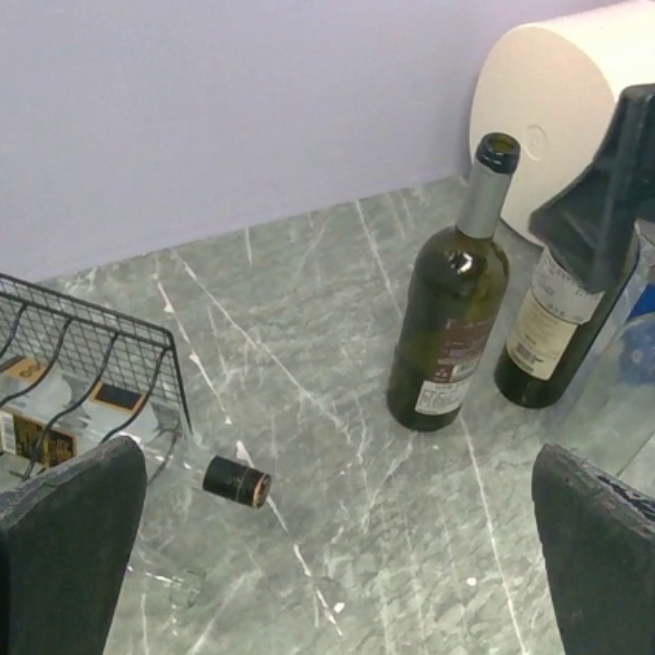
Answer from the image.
(1) In the frame, are the jaws right or left of the black cap at (237, 482)?
Solution: right
(2) In the photo, is the bottle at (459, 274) right or left of the black cap at (237, 482)?
Solution: right
(3) Say whether the black cap at (237, 482) appears up or down from the bottle in the image.
Solution: down
